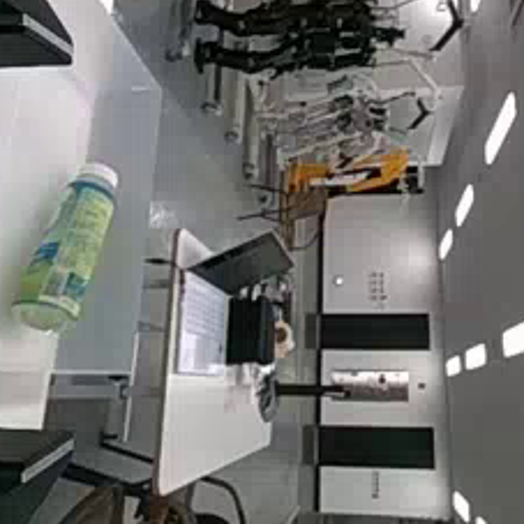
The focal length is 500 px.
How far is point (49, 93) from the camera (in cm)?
52.6
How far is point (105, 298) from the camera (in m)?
0.53
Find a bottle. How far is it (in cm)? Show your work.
Location: (68, 248)
Opposite edges: (43, 237), (97, 256)
Size in the image = √((97 - 43)² + (256 - 237)²) = 57 px
Actual size ≈ 5.0 cm
Depth = focal length × actual size / size in the image = 500 × 5.0 / 57 = 43.9 cm
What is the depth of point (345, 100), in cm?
436.4
